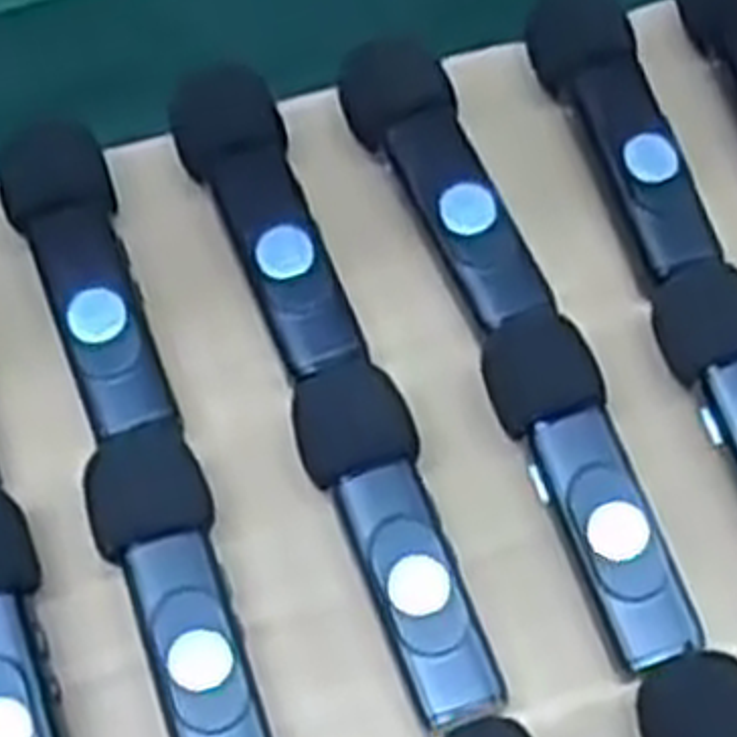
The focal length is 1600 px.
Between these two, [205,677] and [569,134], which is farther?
[569,134]

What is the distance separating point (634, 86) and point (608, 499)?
84 mm

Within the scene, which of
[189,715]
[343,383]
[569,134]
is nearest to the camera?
[189,715]

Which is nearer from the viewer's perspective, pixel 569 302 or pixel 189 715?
pixel 189 715

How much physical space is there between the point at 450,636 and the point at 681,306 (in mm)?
74

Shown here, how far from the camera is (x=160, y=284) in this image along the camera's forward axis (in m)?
0.296

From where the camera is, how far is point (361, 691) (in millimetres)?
268

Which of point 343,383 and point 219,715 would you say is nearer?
point 219,715

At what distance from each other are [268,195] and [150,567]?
0.238 feet

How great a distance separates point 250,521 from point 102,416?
0.103 feet

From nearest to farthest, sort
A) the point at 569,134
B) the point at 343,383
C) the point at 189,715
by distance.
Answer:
the point at 189,715 → the point at 343,383 → the point at 569,134

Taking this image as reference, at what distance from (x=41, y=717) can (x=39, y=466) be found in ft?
0.166

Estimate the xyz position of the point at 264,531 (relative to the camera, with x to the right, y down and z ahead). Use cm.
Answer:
(-1.8, 2.9, 28.0)

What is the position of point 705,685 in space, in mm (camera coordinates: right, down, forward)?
(55, 51, 254)

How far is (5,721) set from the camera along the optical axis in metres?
0.250

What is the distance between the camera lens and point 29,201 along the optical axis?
29.2 cm

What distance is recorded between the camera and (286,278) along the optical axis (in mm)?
283

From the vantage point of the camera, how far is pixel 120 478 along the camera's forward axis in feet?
0.888

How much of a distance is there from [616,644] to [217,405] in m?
0.083

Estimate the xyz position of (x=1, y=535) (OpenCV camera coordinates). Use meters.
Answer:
(-0.061, 0.028, 0.268)

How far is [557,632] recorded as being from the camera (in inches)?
10.56

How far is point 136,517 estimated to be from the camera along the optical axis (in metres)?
0.267

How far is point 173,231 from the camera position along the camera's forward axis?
300 mm
